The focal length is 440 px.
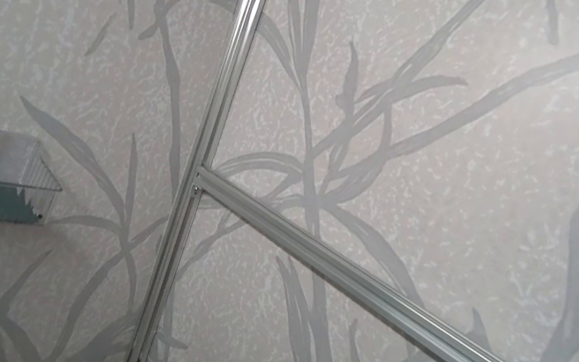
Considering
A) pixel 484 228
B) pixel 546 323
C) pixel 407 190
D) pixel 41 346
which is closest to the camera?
pixel 546 323

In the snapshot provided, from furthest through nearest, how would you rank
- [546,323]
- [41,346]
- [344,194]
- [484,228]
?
[41,346] > [344,194] > [484,228] > [546,323]

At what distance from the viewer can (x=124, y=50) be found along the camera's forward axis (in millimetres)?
659

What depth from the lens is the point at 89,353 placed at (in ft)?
2.723

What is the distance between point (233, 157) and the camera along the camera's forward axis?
31.99 inches

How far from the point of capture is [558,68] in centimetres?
52.4

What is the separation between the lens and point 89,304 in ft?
2.594

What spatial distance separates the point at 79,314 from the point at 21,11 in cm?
50.1

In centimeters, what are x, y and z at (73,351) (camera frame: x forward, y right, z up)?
(80.3, -40.4, -29.3)

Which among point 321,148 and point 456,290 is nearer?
point 456,290

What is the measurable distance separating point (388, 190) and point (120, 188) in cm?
45.1

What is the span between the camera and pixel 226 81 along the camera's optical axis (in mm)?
807

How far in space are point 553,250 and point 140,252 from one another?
0.662 meters

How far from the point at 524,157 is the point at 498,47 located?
132mm

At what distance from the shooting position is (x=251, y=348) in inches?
29.81

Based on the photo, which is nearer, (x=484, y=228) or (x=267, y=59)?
(x=484, y=228)

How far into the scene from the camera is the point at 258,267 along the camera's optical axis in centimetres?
76.0

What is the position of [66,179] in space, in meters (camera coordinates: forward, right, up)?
(0.669, -0.358, 0.004)

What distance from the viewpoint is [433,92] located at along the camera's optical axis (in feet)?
1.988

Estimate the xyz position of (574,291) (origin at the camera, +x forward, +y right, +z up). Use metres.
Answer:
(0.509, 0.301, -0.108)

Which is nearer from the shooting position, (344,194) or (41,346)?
(344,194)

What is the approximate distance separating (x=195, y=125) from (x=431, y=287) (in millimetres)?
482

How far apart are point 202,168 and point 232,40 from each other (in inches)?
9.15
